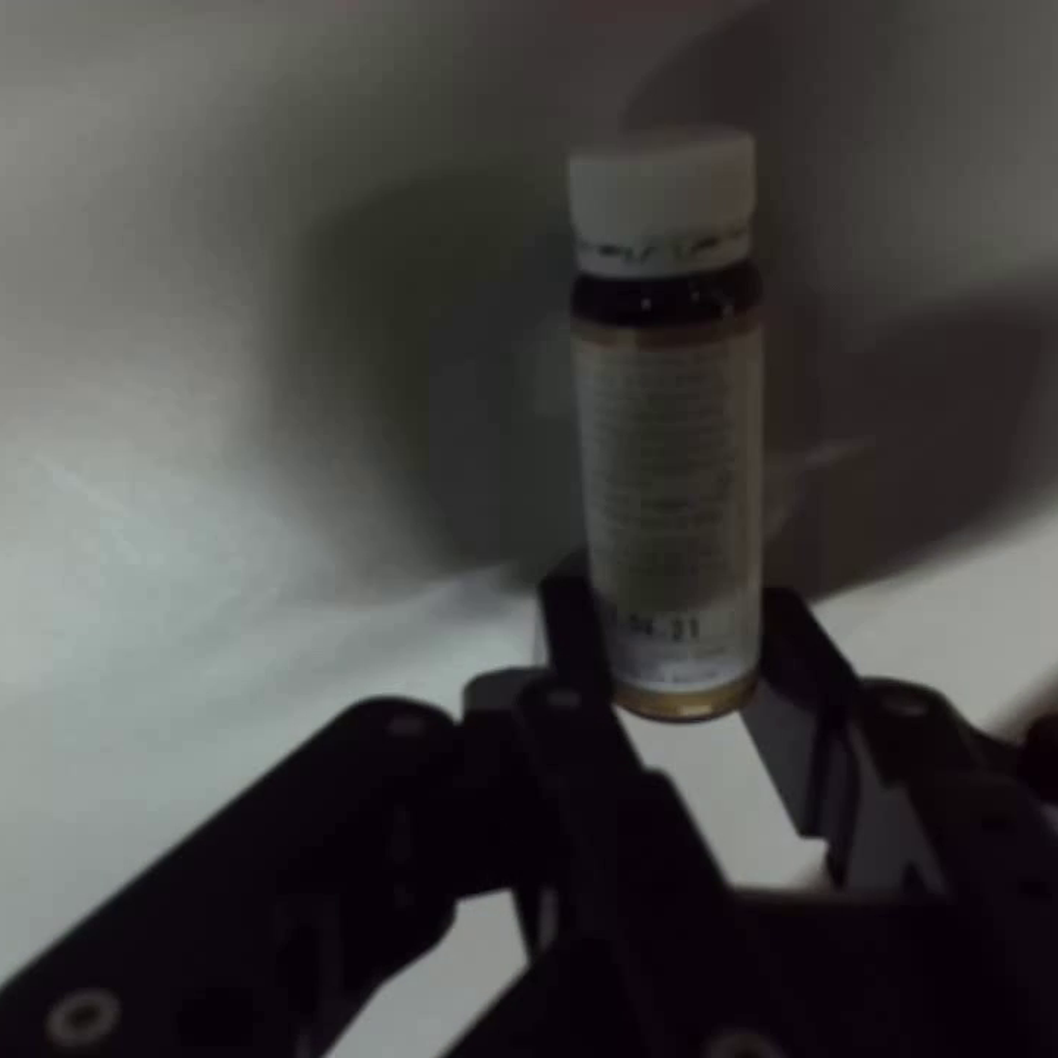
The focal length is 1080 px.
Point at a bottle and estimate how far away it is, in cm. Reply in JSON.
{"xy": [666, 470], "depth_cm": 13.5}
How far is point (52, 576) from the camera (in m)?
0.161
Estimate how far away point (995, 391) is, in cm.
15.8
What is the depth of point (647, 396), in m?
0.132
